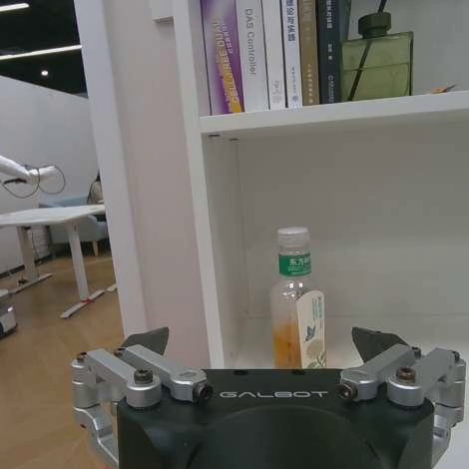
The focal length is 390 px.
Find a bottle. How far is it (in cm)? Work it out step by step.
Position in the image: (295, 299)
Opposite edges: (270, 299), (323, 297)
Size in the image = √((323 − 270)² + (299 − 297)²) = 53 px
Physical size ≈ 6.7 cm
Distance = focal length × physical size / size in the image = 390 × 6.7 / 53 = 49.3 cm
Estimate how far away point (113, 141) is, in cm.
71.4
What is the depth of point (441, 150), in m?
0.622
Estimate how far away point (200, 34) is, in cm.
46.2
